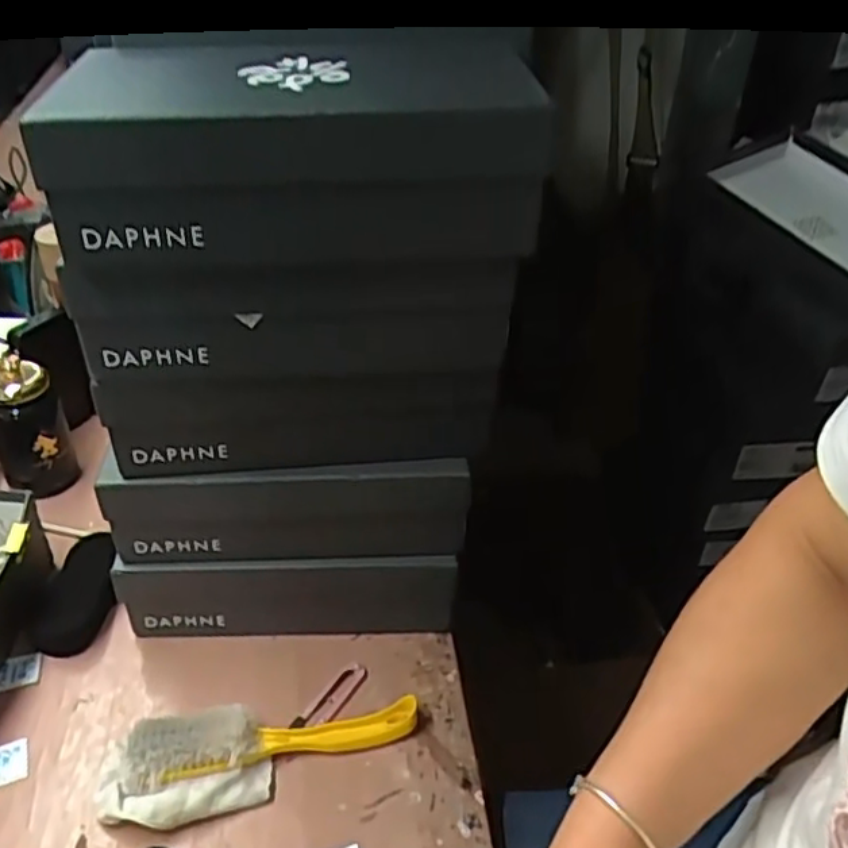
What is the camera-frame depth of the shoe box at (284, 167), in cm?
50.9
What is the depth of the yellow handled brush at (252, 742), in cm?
64.6
